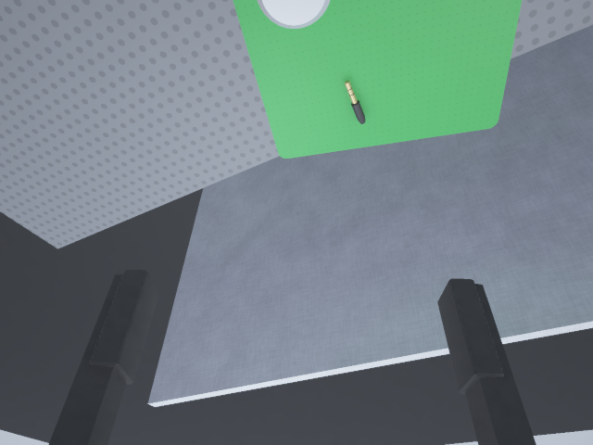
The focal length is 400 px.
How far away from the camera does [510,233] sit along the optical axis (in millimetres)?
645

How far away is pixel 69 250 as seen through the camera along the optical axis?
1.74 m

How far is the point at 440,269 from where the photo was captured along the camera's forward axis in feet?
2.19

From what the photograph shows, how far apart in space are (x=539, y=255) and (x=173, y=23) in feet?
1.92

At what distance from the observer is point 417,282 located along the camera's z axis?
0.67m

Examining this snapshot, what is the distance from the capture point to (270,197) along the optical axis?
1018 millimetres

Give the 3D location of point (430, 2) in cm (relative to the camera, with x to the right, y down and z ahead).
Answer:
(13.3, -21.9, 39.8)

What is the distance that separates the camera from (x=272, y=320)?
30.37 inches

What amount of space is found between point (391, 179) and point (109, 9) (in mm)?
603

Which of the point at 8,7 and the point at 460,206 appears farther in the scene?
the point at 460,206

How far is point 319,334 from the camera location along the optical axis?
70.2 centimetres

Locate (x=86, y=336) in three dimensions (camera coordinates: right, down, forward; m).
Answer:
(-1.234, 0.673, 2.356)

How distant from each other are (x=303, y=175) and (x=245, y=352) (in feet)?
1.50

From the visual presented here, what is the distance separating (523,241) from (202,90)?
1.720 ft

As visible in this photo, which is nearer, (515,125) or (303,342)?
(303,342)

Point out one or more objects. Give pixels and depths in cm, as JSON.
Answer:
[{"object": "plug", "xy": [355, 104], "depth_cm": 47.5}]

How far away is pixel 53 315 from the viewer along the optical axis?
217.3 cm

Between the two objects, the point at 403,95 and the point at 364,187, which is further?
the point at 364,187
